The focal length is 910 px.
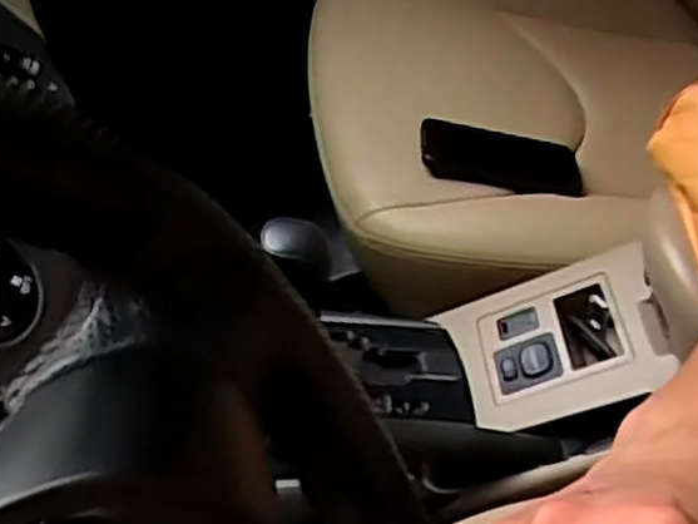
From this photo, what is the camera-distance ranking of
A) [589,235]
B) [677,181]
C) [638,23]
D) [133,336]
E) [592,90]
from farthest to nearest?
[638,23]
[592,90]
[589,235]
[677,181]
[133,336]

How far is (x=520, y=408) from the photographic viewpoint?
27.61 inches

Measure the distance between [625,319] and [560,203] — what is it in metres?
0.193

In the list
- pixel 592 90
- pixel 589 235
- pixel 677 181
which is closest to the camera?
pixel 677 181

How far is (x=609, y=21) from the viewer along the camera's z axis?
1.213m

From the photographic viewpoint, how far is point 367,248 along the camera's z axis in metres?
0.854

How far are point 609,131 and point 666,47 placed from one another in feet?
0.534

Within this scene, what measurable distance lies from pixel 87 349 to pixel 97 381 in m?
0.012

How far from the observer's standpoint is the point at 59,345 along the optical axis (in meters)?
0.238

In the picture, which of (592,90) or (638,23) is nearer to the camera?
(592,90)

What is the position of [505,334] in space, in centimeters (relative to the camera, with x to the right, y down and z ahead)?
(13.1, 6.0, 75.9)

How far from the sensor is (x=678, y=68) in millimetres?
1136

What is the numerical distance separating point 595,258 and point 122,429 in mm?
601

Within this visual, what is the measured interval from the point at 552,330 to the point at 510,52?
0.501 m

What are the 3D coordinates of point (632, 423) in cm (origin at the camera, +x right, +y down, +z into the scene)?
(9.3, 5.3, 29.6)

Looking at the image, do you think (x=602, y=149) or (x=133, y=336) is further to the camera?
(x=602, y=149)

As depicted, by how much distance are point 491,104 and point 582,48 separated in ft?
0.430

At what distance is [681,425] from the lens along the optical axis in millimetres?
283

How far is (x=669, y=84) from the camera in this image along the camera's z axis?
3.719 feet

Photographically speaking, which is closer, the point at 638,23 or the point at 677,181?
the point at 677,181

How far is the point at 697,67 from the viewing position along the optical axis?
1.156m

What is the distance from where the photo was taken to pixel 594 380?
68.1 cm

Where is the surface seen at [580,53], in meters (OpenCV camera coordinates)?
(0.281, -0.253, 1.099)
